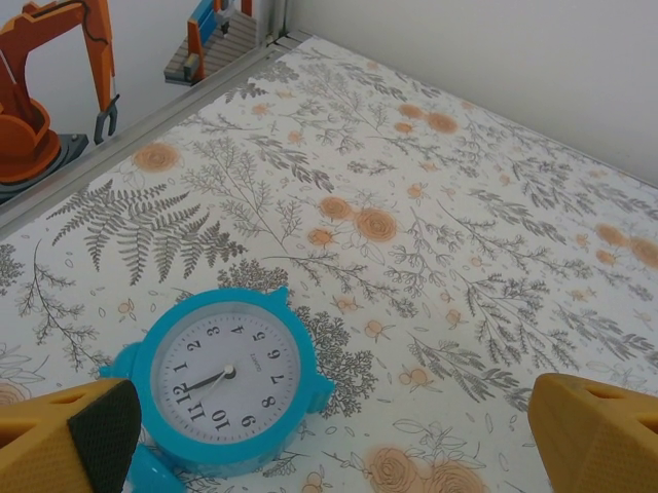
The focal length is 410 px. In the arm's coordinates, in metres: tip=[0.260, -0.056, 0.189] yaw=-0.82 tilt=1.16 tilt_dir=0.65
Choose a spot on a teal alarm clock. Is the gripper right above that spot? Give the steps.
Teal alarm clock: at (226, 380)
Spot straight below the gripper: below the image
Offset right in the image: about -0.033 m
Offset up in the image: about 0.063 m
Image right, in the arm's axes = (cos(yaw), sin(yaw)) = (cos(-0.82), sin(-0.82)) = (0.682, -0.731)
Image up, in the arm's axes = (-sin(yaw), cos(yaw)) = (0.731, 0.682)
Move = offset right * image right + offset up * image up = -0.033 * (0.682, -0.731) + 0.063 * (0.731, 0.682) = (0.024, 0.067) m
Target = tip + move = (0.260, -0.056) + (0.024, 0.067) = (0.284, 0.011) m
Distance to move = sqrt(0.024^2 + 0.067^2) = 0.071 m
Lined up (within 0.02 m)? 0.071 >= 0.02, so no
